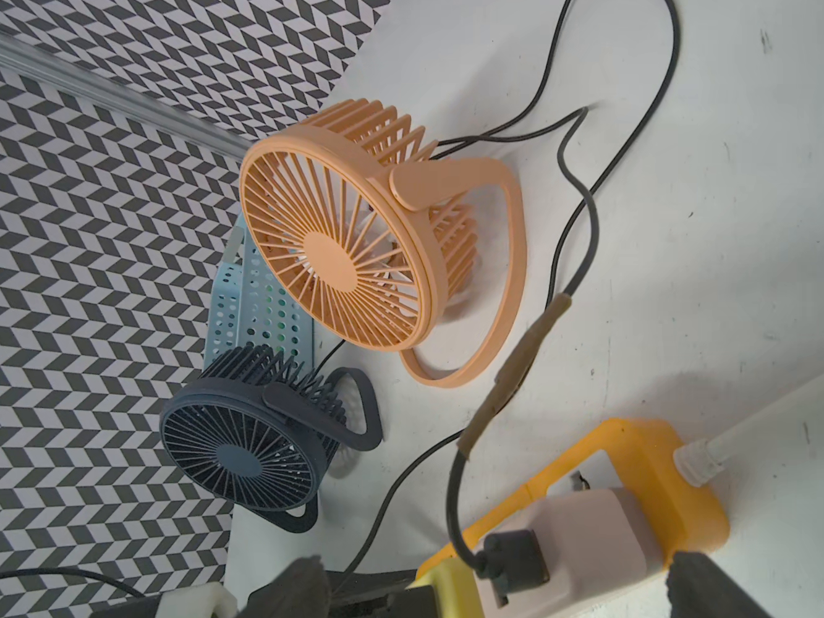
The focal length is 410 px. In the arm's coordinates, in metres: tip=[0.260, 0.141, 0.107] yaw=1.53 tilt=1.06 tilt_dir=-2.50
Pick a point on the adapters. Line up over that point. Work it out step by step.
Adapters: at (593, 524)
Going straight down, the gripper lands at: (539, 548)
Error right in the image ≈ 0.006 m
Error up in the image ≈ 0.005 m
Image right, in the arm's axes = (cos(yaw), sin(yaw)) = (cos(1.53), sin(1.53)) = (0.041, 0.999)
Image up, in the arm's axes = (-sin(yaw), cos(yaw)) = (-0.999, 0.041)
Move = error right × image right + error up × image up = 0.006 × (0.041, 0.999) + 0.005 × (-0.999, 0.041) = (-0.005, 0.006) m
New position = tip + move = (0.260, 0.141) + (-0.005, 0.006) = (0.255, 0.147) m
Distance to move = √((-0.005)² + 0.006²) = 0.008 m
Lined up already (within 0.02 m)? 0.008 < 0.02, so yes
